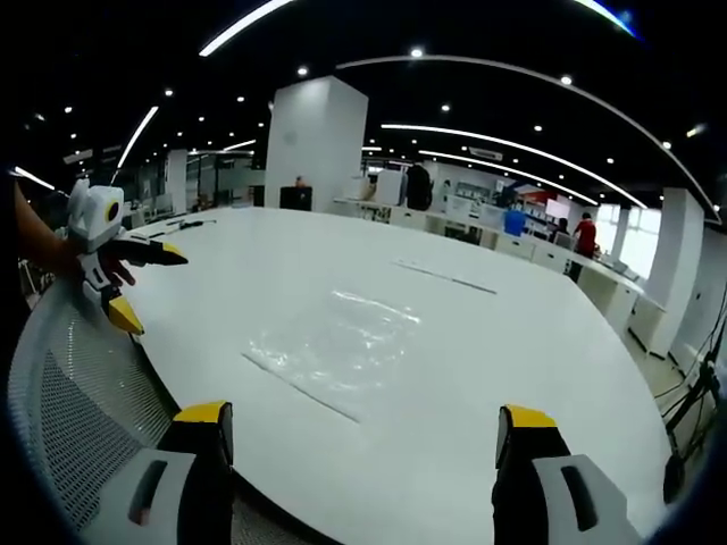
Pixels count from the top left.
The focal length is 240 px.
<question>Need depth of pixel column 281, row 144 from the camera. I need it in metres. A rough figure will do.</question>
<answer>approximately 2.37 m</answer>
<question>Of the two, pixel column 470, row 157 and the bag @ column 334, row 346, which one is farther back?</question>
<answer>pixel column 470, row 157</answer>
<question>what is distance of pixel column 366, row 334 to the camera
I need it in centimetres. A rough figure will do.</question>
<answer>approximately 35 cm</answer>
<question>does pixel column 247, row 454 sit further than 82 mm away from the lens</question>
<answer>yes</answer>
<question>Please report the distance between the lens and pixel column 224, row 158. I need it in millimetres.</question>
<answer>approximately 4339 mm</answer>
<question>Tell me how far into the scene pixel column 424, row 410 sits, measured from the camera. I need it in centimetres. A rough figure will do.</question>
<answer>approximately 23 cm</answer>
